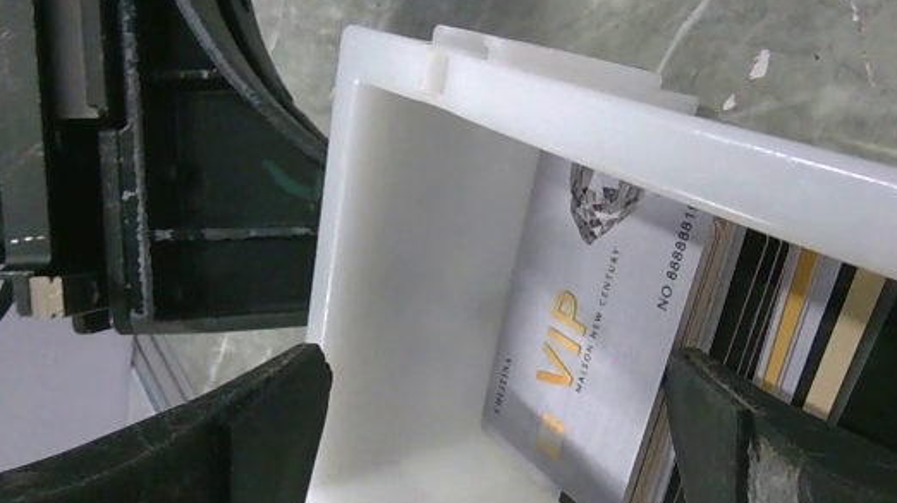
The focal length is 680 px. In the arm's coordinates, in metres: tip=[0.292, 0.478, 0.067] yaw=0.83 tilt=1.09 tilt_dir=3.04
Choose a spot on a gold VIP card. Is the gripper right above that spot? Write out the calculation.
Gold VIP card: pixel (609, 256)
Spot straight below the gripper: (573, 341)
Gap right in the picture ≈ 0.011 m
Gap up in the picture ≈ 0.021 m
Picture right, in the arm's axes = (cos(yaw), sin(yaw)) = (cos(0.83), sin(0.83)) = (0.675, 0.738)
Picture up, in the arm's axes = (-sin(yaw), cos(yaw)) = (-0.738, 0.675)
Move = gap right × picture right + gap up × picture up = 0.011 × (0.675, 0.738) + 0.021 × (-0.738, 0.675) = (-0.008, 0.022) m
New position = tip + move = (0.292, 0.478) + (-0.008, 0.022) = (0.284, 0.500) m
Length of the move = √((-0.008)² + 0.022²) = 0.023 m
Lined up (within 0.02 m)? 0.023 ≥ 0.02, so no
